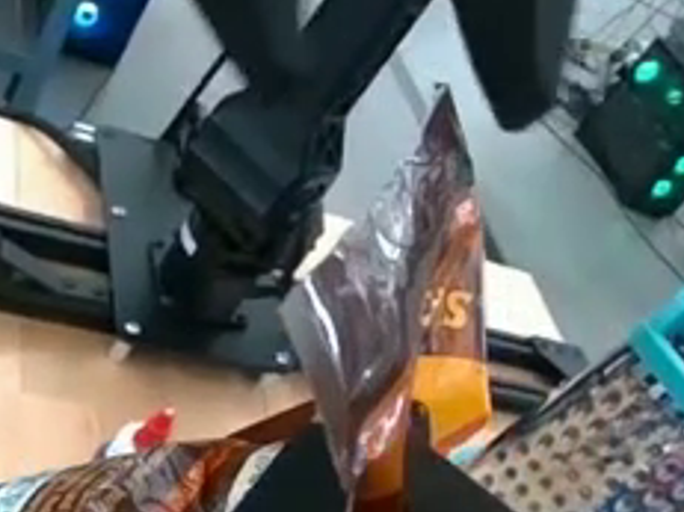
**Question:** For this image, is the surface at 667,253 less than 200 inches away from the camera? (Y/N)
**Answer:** Y.

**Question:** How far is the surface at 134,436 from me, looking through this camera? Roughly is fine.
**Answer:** 17 inches.

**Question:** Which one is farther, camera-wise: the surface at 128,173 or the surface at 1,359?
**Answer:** The surface at 128,173.

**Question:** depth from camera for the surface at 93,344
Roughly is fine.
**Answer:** 23 inches.

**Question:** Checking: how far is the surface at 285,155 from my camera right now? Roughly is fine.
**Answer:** 21 inches.

